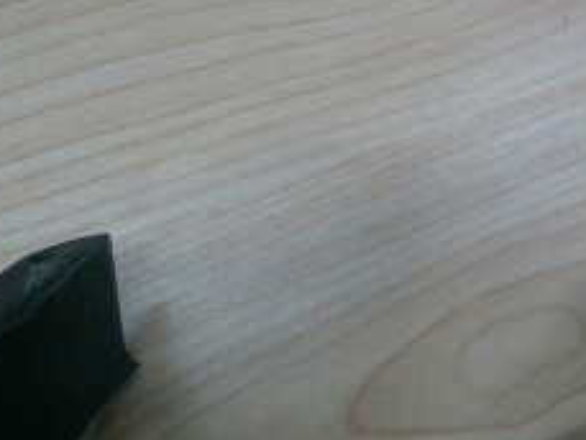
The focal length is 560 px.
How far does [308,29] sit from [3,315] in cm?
9.2

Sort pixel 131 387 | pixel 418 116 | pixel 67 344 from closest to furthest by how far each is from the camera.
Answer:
pixel 67 344 → pixel 131 387 → pixel 418 116

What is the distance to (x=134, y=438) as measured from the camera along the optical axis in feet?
0.302

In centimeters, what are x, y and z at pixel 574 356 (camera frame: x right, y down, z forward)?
(4.9, 2.4, 9.2)

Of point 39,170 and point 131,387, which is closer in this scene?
point 131,387

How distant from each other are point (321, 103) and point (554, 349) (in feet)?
0.221

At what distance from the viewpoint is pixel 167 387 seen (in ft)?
0.312

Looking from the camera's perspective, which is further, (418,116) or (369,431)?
(418,116)

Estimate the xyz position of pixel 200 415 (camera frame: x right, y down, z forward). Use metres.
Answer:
(-0.015, 0.033, 0.093)

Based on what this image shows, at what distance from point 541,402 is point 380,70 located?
7.6cm

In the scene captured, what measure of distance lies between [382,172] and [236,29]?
50 millimetres

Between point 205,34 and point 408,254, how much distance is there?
0.230ft

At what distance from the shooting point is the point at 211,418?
9.2cm

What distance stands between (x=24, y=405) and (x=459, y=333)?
0.067 meters

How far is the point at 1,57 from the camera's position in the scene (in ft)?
0.433

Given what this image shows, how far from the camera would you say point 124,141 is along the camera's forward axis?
119 millimetres

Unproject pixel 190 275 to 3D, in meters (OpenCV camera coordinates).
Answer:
(-0.019, 0.010, 0.104)

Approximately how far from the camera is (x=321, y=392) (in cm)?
9.3

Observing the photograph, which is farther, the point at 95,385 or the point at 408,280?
the point at 408,280

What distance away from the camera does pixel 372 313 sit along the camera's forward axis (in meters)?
0.098

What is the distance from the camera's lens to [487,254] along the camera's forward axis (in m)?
0.102

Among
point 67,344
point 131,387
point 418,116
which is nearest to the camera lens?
point 67,344

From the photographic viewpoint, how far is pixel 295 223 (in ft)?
0.352
